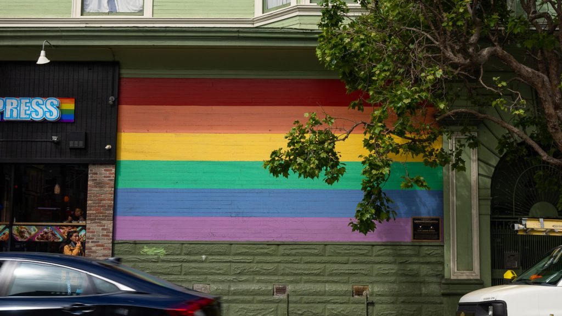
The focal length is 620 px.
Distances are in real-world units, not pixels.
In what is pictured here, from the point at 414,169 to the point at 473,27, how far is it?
135 inches

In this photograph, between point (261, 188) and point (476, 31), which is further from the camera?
point (261, 188)

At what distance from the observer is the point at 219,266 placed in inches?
500

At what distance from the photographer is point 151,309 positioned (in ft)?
19.8

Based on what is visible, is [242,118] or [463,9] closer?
[463,9]

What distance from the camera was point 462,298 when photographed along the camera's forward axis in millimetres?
8484

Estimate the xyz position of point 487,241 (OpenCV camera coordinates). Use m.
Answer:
(4.22, 1.71, 12.73)

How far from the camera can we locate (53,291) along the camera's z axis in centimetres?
621

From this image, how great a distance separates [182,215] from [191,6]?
4.41 m

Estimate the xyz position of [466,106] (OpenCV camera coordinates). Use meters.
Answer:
(3.81, -1.05, 12.80)

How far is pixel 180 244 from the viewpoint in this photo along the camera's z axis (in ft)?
41.8

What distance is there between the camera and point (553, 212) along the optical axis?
12930mm

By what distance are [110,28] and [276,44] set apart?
132 inches

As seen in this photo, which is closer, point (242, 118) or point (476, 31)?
point (476, 31)

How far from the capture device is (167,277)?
12.7m

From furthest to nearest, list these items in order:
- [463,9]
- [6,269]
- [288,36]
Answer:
[288,36] → [463,9] → [6,269]

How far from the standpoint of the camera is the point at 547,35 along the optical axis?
10.4 metres

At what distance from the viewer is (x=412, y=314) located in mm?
12539

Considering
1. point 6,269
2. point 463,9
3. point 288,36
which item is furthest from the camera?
point 288,36

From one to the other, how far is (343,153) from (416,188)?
1.68m

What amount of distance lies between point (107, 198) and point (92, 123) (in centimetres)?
159

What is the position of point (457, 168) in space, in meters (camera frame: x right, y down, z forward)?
(3.22, 0.18, 11.31)

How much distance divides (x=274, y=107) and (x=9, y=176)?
573 centimetres
